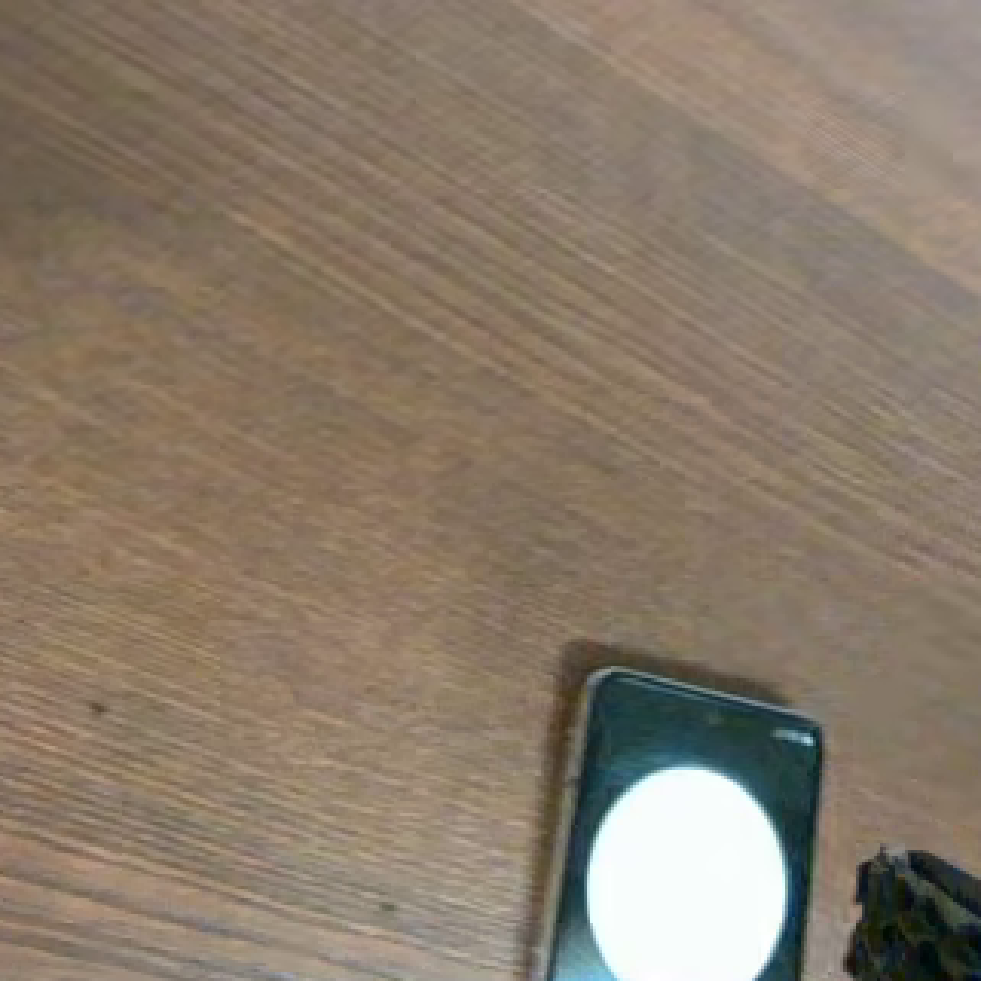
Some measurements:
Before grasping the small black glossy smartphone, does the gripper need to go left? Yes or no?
no
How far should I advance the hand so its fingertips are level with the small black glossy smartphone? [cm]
10.1 centimetres
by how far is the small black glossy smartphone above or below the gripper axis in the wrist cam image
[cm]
11.6 centimetres down
